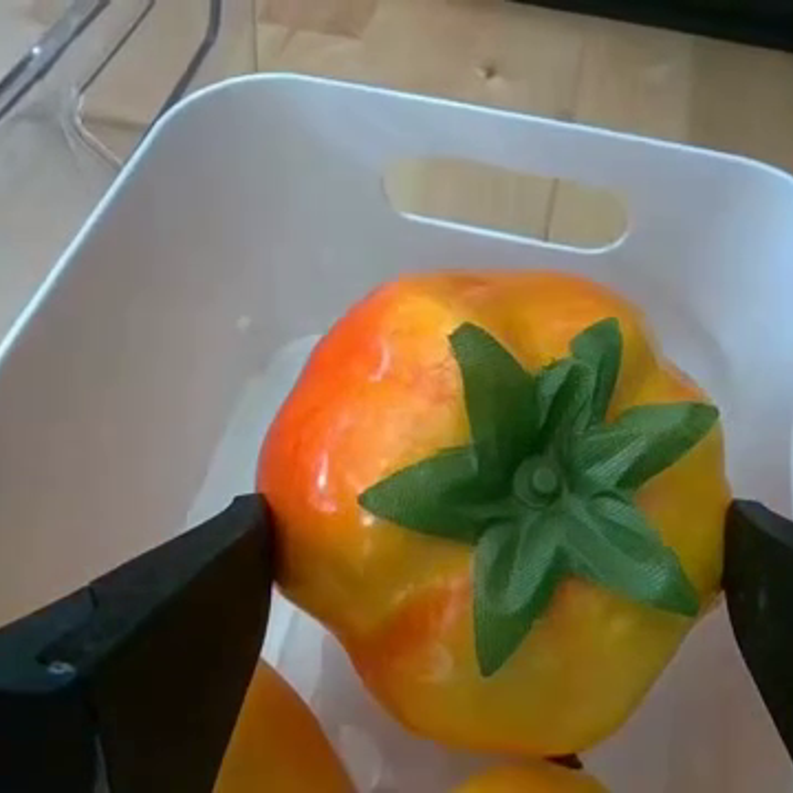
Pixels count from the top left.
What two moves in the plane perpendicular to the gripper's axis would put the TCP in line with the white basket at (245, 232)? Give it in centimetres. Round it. left: 6 centimetres, up: 4 centimetres
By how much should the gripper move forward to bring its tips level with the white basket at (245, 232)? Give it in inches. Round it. roughly 3 inches
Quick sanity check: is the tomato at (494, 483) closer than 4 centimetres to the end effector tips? yes
